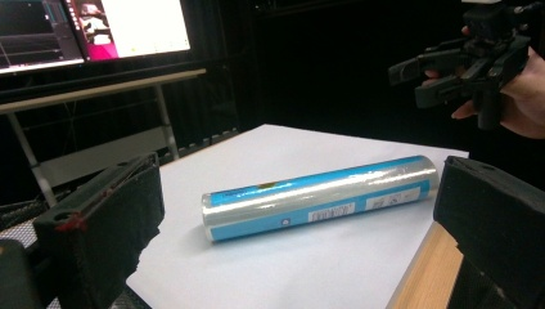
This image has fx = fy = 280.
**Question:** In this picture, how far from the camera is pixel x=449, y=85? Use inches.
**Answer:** Its depth is about 11.4 inches.

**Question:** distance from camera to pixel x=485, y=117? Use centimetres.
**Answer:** That's 35.6 centimetres.

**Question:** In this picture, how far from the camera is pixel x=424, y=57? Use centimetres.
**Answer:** 36.2 centimetres, roughly.

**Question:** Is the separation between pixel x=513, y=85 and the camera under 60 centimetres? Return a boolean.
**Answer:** true

